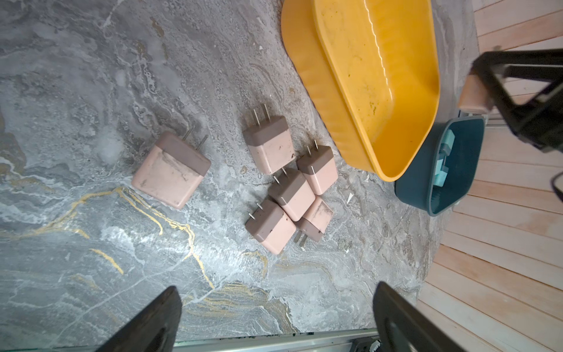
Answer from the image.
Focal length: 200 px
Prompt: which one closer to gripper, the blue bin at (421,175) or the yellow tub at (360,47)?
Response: The yellow tub is nearer.

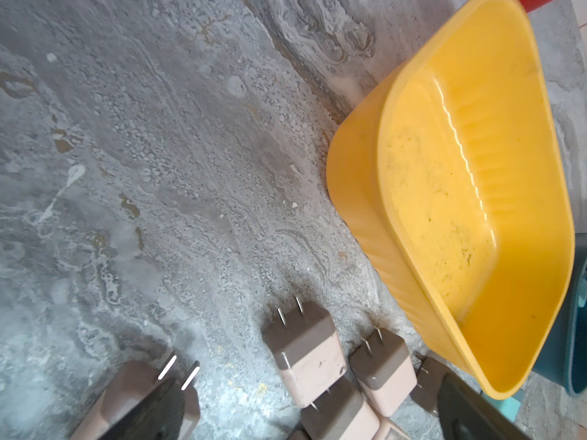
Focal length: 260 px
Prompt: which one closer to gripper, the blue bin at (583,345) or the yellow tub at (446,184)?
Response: The yellow tub is nearer.

